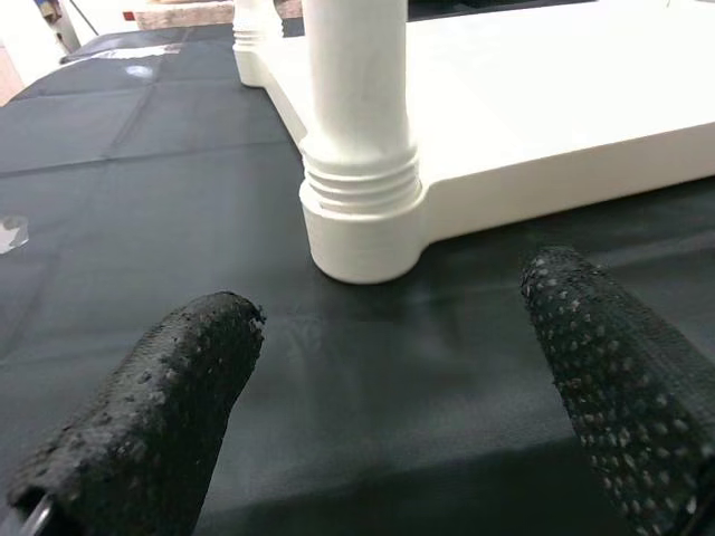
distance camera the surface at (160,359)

About 6.8 cm

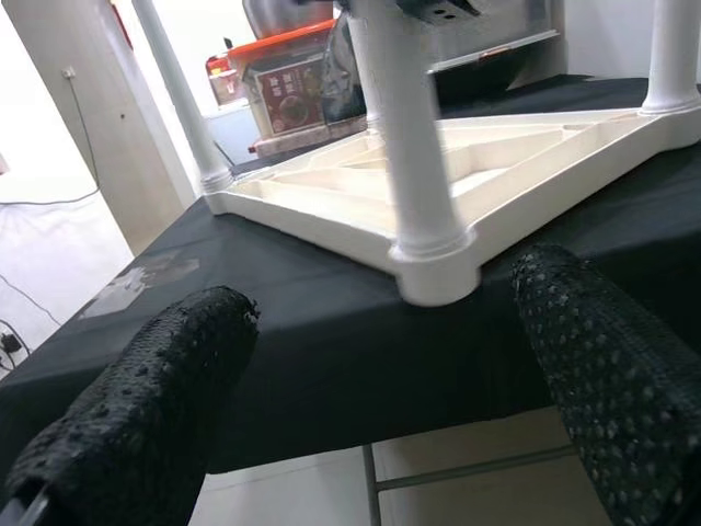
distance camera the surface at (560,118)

About 50.0 cm

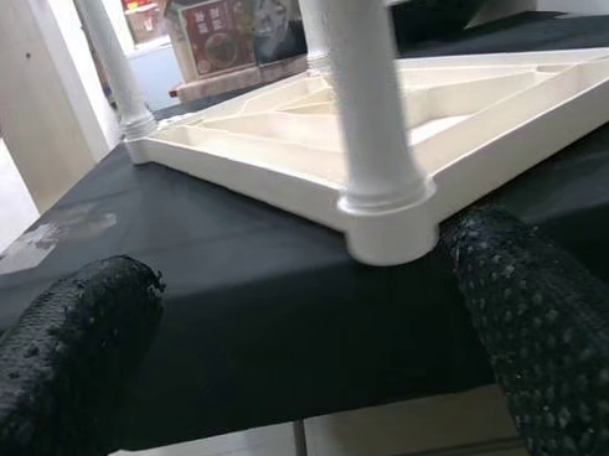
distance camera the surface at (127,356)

About 8.1 cm

